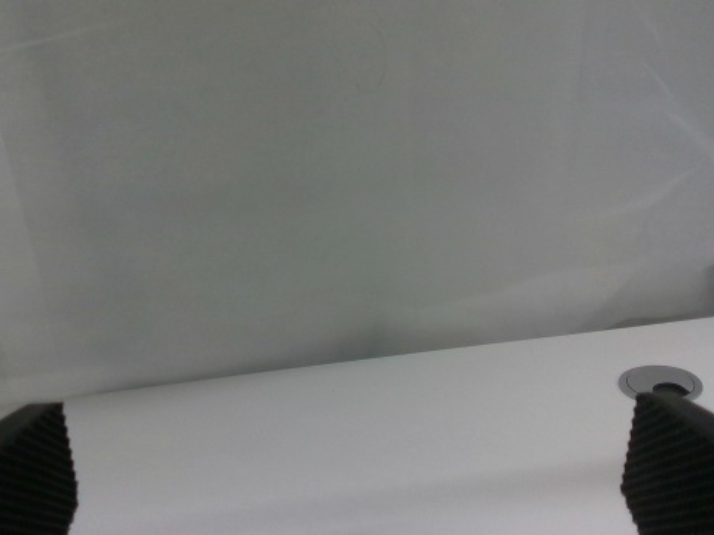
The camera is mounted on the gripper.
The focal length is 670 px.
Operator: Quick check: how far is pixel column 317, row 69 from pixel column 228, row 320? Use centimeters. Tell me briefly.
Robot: Measured point to point, pixel column 317, row 69 and pixel column 228, row 320 are 23.2 centimeters apart.
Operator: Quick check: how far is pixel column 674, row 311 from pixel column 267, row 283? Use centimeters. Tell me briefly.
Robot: Measured point to point, pixel column 674, row 311 and pixel column 267, row 283 are 39.2 centimeters apart.
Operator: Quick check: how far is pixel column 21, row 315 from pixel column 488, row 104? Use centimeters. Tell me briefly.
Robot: Measured point to point, pixel column 21, row 315 and pixel column 488, row 104 are 43.7 centimeters apart.
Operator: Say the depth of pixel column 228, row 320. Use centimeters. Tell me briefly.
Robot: The camera sees pixel column 228, row 320 at a depth of 60.2 centimeters.
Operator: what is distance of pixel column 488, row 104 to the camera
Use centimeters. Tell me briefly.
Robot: Pixel column 488, row 104 sits 56.1 centimeters from the camera.
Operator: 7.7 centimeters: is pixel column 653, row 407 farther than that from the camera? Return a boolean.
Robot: true
